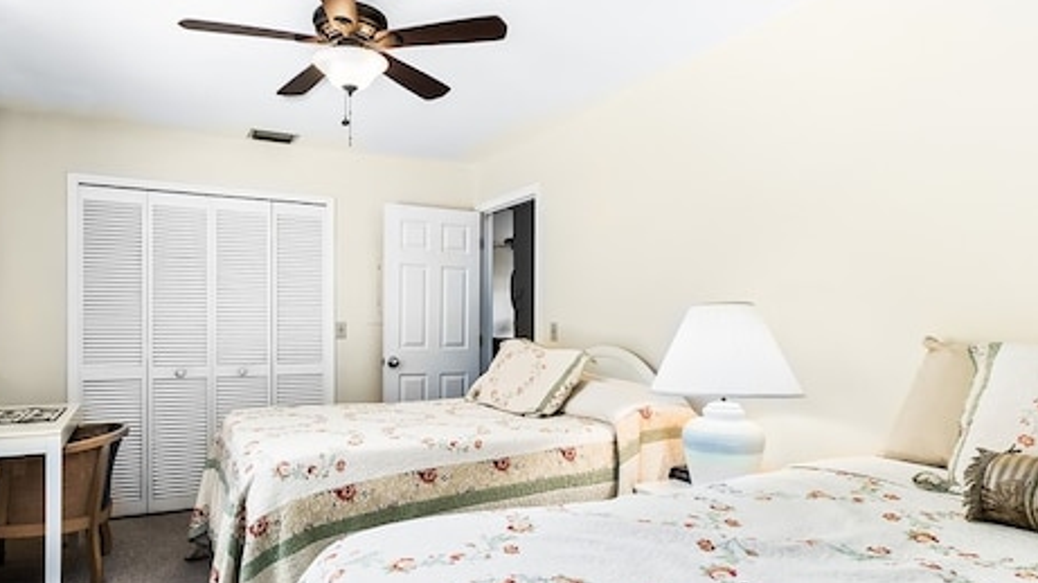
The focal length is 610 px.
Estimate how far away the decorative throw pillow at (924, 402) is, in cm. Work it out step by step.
Edges: (958, 341), (913, 463)
Physical span ~ 38.1 cm
Span in pixels = sqrt((958 - 913)**2 + (463 - 341)**2) = 130 px
Depth = focal length * physical span / span in pixels = 610 * 38.1 / 130 = 178.8 cm
